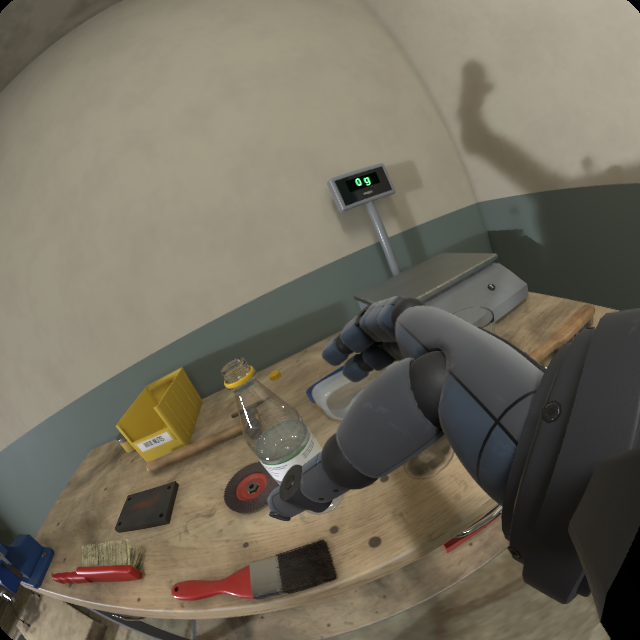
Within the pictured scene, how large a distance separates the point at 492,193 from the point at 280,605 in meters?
1.164

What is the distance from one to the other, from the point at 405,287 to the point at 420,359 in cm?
54.5

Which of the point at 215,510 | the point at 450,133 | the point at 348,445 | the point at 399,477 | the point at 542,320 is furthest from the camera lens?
the point at 450,133

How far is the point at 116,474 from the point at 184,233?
70.1 centimetres

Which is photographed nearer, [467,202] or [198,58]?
[198,58]

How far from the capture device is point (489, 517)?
232 millimetres

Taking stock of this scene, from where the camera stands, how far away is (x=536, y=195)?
0.575 metres

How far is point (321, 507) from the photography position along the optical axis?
0.090 metres

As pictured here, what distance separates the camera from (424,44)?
53.9cm

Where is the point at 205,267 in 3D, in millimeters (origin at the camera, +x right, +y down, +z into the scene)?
(-319, -146, 689)

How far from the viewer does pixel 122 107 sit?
19.57 inches

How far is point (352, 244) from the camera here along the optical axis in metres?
0.769

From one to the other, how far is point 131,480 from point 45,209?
89.5 centimetres

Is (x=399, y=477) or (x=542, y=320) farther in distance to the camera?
(x=542, y=320)

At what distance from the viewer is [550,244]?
0.610 metres

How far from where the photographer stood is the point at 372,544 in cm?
20.5

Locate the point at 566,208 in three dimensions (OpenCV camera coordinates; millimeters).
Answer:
(716, -324, 492)

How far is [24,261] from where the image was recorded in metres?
0.507

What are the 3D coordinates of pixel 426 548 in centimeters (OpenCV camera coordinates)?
(10.8, 23.2, 18.6)

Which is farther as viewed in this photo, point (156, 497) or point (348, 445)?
point (156, 497)

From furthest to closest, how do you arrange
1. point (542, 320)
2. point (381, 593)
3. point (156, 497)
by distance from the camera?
point (381, 593) → point (542, 320) → point (156, 497)

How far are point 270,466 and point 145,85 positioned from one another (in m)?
1.085

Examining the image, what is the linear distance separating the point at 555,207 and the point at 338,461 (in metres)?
0.915
